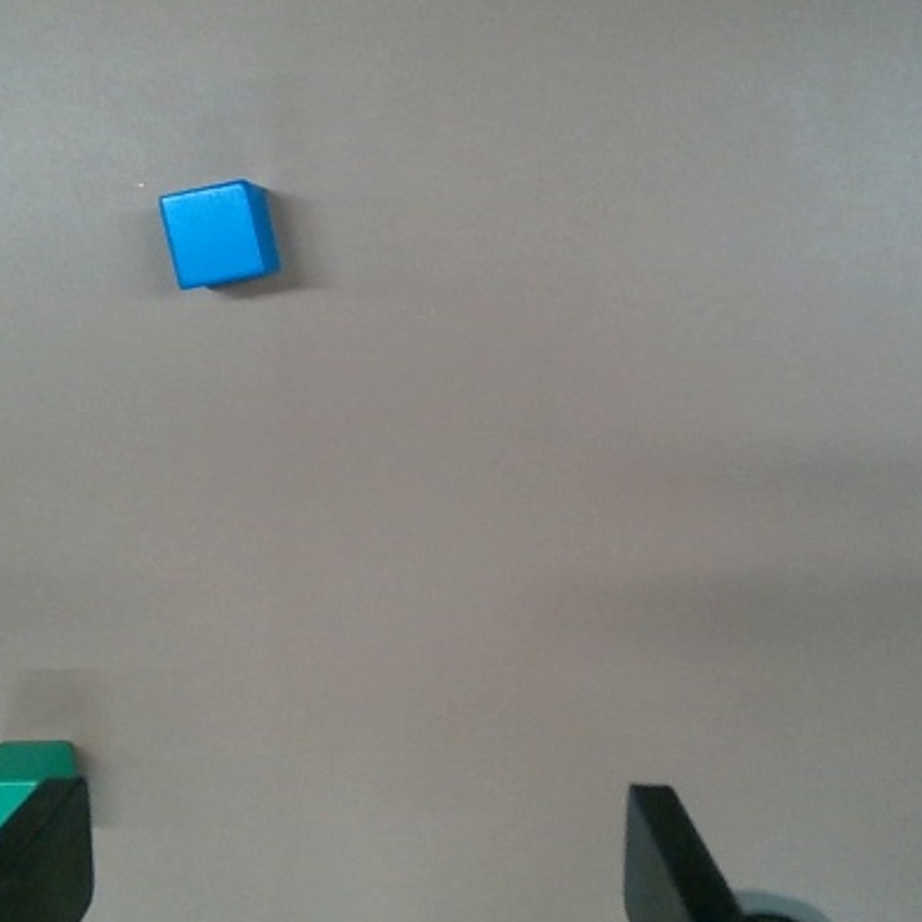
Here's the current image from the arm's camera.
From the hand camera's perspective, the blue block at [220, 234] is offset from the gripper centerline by 6 inches up.
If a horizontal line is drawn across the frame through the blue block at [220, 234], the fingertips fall below it.
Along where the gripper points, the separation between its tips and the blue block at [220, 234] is 13 inches.
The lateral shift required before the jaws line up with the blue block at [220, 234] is 4 inches to the left.
